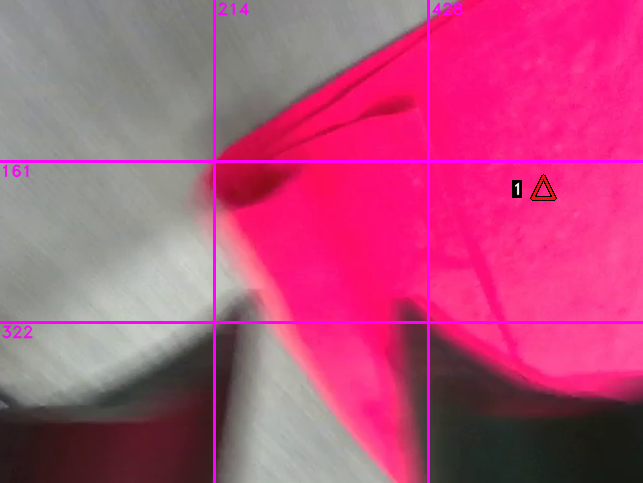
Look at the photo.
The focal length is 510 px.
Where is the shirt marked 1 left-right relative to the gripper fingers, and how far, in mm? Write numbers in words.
Right: one hundred four millimetres
